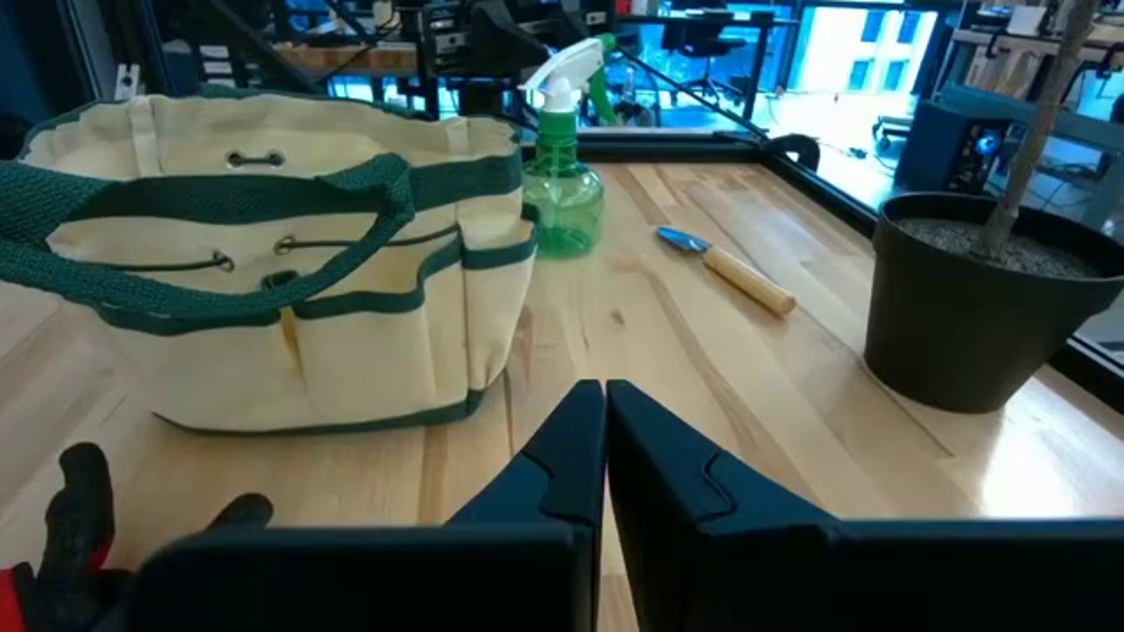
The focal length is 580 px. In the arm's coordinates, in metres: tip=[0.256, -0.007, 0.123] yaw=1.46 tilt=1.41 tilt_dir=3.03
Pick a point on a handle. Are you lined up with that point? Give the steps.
Handle: at (763, 290)
Spot straight below the gripper: below the image
Offset right in the image ~ 0.141 m
Offset up in the image ~ 0.293 m
Image right, in the arm's axes = (cos(yaw), sin(yaw)) = (cos(1.46), sin(1.46)) = (0.111, 0.994)
Image up, in the arm's axes = (-sin(yaw), cos(yaw)) = (-0.994, 0.111)
Move = offset right * image right + offset up * image up = 0.141 * (0.111, 0.994) + 0.293 * (-0.994, 0.111) = (-0.276, 0.173) m
New position = tip + move = (0.256, -0.007) + (-0.276, 0.173) = (-0.020, 0.166) m
Length of the move = sqrt((-0.276)**2 + 0.173**2) = 0.326 m
Lined up (within 0.02 m)? 0.326 >= 0.02, so no
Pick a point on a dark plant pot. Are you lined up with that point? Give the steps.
Dark plant pot: at (970, 323)
Spot straight below the gripper: below the image
Offset right in the image ~ 0.203 m
Offset up in the image ~ 0.167 m
Image right, in the arm's axes = (cos(yaw), sin(yaw)) = (cos(1.46), sin(1.46)) = (0.111, 0.994)
Image up, in the arm's axes = (-sin(yaw), cos(yaw)) = (-0.994, 0.111)
Move = offset right * image right + offset up * image up = 0.203 * (0.111, 0.994) + 0.167 * (-0.994, 0.111) = (-0.143, 0.220) m
New position = tip + move = (0.256, -0.007) + (-0.143, 0.220) = (0.113, 0.213) m
Length of the move = sqrt((-0.143)**2 + 0.220**2) = 0.262 m
Lined up (within 0.02 m)? 0.262 >= 0.02, so no
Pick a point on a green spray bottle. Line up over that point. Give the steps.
Green spray bottle: at (564, 190)
Spot straight below the gripper: below the image
Offset right in the image ~ -0.006 m
Offset up in the image ~ 0.374 m
Image right, in the arm's axes = (cos(yaw), sin(yaw)) = (cos(1.46), sin(1.46)) = (0.111, 0.994)
Image up, in the arm's axes = (-sin(yaw), cos(yaw)) = (-0.994, 0.111)
Move = offset right * image right + offset up * image up = -0.006 * (0.111, 0.994) + 0.374 * (-0.994, 0.111) = (-0.372, 0.036) m
New position = tip + move = (0.256, -0.007) + (-0.372, 0.036) = (-0.116, 0.029) m
Length of the move = sqrt((-0.372)**2 + 0.036**2) = 0.374 m
Lined up to begin with (within 0.02 m)? 0.374 >= 0.02, so no
